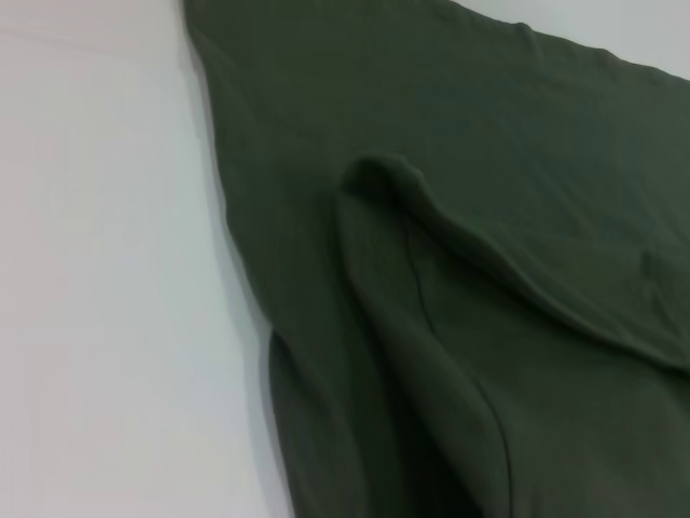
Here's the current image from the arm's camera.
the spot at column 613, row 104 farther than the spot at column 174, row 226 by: 232 mm
